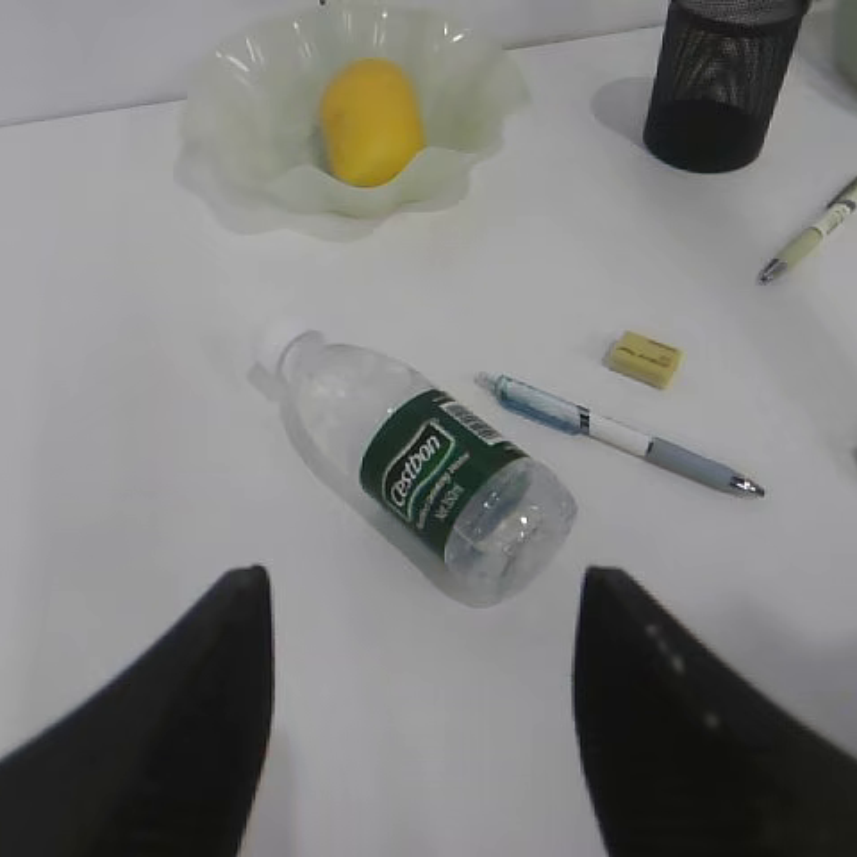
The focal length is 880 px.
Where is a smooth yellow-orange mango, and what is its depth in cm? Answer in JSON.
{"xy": [368, 111], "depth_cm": 53.7}
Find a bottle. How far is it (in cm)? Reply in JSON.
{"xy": [463, 490], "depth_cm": 35.5}
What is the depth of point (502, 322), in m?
0.492
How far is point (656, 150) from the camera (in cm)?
58.9
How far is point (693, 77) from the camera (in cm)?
54.0
